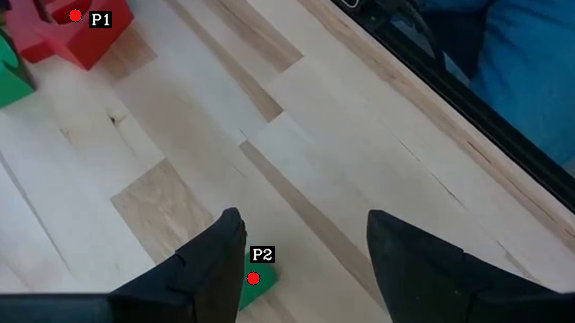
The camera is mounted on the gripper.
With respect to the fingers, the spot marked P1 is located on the left.
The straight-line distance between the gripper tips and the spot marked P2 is 101mm.
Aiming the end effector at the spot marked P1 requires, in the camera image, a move up.
